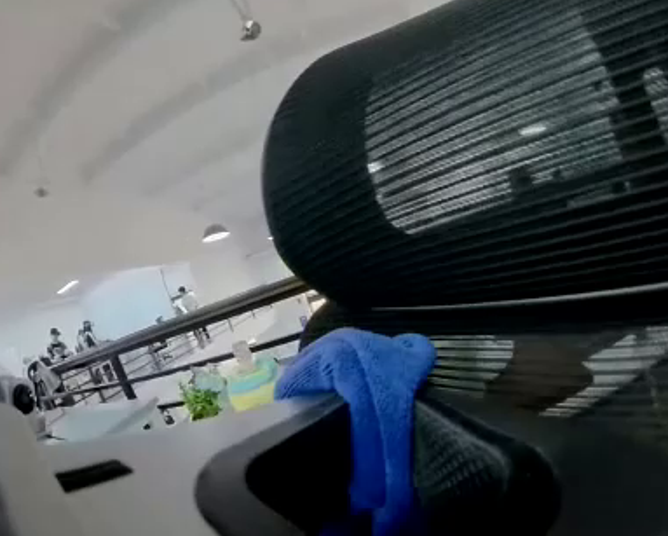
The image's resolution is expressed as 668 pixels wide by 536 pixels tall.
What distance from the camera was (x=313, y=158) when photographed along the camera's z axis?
105mm

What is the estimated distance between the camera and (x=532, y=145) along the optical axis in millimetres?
64

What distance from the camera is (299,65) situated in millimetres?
3068

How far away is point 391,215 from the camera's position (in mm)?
96

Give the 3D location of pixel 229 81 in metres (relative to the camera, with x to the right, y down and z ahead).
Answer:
(-1.467, -2.446, 3.040)

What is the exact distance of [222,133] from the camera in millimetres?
3990

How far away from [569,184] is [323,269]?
97 mm

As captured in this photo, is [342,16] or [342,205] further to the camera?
[342,16]

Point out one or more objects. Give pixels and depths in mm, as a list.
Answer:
- blue cloth [367, 409]: 87 mm

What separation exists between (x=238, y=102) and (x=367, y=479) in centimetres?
443.0

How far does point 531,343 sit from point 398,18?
159.27 inches

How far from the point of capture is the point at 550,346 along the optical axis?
7.3cm

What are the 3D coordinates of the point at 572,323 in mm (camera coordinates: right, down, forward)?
(81, 20, 68)

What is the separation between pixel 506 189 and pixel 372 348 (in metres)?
0.074

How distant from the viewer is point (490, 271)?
0.264ft

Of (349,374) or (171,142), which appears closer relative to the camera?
(349,374)

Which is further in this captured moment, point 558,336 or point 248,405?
point 248,405

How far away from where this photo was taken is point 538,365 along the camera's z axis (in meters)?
0.075
